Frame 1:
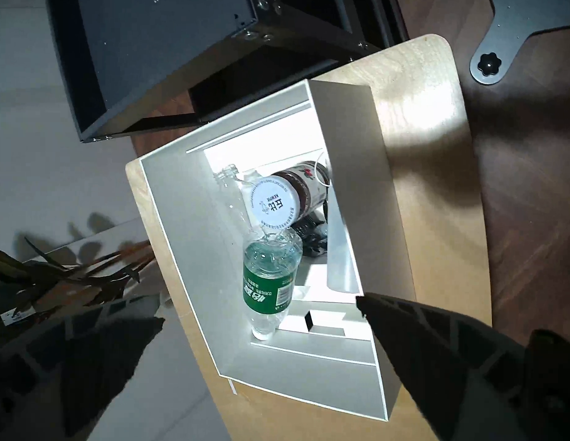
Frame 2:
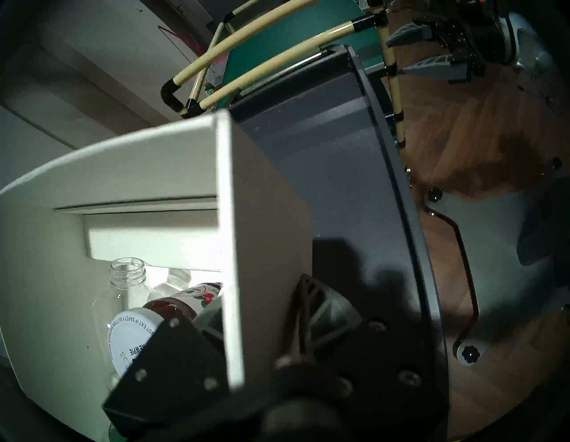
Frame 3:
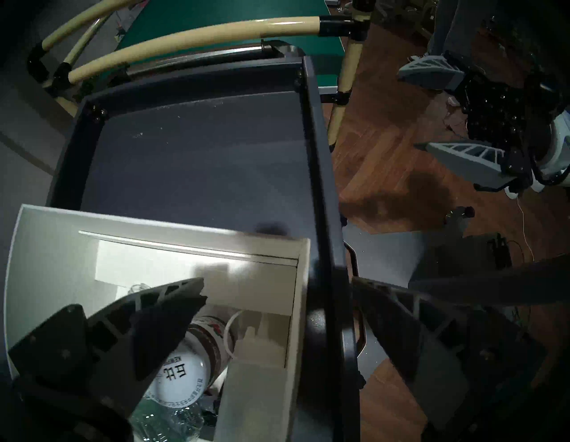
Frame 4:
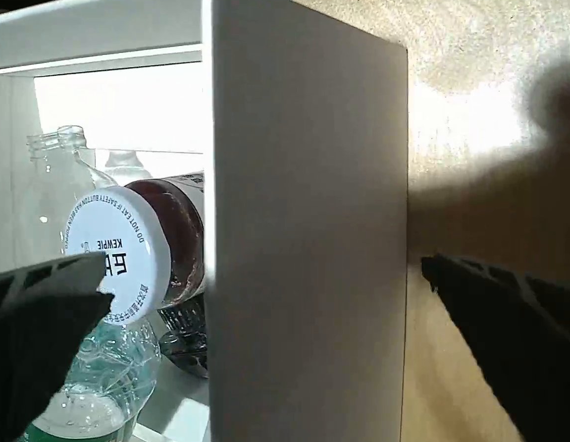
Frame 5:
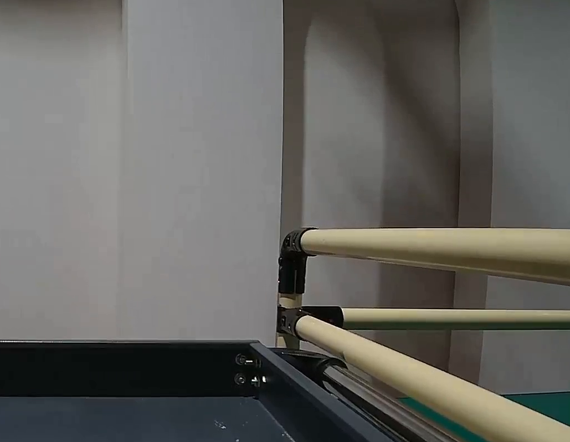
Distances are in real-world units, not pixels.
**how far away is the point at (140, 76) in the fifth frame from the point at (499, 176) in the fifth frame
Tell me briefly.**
1.359 m

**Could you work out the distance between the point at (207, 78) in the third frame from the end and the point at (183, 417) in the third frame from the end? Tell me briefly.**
I'd say 0.422 m.

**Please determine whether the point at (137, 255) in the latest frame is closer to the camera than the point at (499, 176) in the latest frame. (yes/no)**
Yes.

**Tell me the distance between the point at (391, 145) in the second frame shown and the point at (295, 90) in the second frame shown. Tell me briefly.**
About 0.319 m, straight-line.

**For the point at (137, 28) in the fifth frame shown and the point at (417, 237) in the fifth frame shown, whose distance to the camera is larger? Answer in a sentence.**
I think the point at (137, 28) in the fifth frame shown.

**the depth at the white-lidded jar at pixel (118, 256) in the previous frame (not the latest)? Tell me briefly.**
0.190 m from the camera.

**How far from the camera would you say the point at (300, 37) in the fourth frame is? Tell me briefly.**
0.122 m or so.

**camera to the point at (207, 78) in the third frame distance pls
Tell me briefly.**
It's about 0.278 m away.

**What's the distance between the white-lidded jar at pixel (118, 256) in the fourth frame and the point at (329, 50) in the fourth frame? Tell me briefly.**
Somewhere around 0.114 m.

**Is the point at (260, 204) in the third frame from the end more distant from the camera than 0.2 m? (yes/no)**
Yes.

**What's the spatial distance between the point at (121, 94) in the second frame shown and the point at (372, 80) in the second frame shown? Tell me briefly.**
Somewhere around 2.156 m.

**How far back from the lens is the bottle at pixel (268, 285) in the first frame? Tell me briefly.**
It's about 0.314 m away.

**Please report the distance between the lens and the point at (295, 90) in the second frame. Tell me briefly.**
0.487 m.

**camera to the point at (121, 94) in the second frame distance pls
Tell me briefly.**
Somewhere near 1.653 m.

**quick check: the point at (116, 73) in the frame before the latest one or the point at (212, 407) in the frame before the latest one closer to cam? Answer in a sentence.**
The nearer one is the point at (212, 407) in the frame before the latest one.

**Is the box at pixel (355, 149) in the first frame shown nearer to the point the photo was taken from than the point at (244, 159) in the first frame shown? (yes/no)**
Yes.

